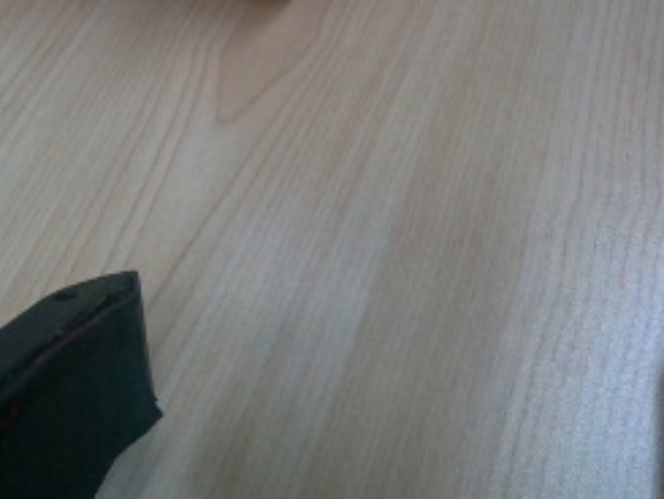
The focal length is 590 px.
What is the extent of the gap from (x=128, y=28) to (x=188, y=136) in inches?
1.82

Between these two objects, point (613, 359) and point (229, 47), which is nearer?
point (613, 359)

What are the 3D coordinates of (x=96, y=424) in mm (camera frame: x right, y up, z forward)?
(-30, -23, 78)

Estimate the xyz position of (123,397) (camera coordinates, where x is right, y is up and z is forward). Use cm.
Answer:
(-2.9, -2.1, 8.5)

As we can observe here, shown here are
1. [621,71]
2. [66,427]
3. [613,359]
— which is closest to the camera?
[66,427]

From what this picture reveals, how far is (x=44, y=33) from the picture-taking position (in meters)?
0.17

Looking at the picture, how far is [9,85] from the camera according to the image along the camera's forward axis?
16.4 cm

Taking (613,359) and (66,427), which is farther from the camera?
(613,359)

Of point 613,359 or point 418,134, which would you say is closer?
point 613,359

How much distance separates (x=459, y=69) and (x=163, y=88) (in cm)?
7.4

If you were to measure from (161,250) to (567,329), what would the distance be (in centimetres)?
8.4

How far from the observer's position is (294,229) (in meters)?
0.13

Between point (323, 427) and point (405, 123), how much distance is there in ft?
0.23

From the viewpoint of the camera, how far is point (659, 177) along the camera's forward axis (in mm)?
116

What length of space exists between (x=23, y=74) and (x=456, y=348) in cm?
13.7

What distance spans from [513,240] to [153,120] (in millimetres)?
91

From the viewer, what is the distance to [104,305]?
0.08m

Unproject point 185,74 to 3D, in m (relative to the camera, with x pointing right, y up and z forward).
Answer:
(-0.037, 0.044, 0.155)

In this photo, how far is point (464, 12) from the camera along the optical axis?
0.15 meters

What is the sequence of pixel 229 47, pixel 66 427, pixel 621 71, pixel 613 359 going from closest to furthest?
pixel 66 427 → pixel 613 359 → pixel 621 71 → pixel 229 47

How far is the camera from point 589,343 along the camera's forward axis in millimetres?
103

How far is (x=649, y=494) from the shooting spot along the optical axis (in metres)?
0.09

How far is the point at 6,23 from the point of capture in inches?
7.00
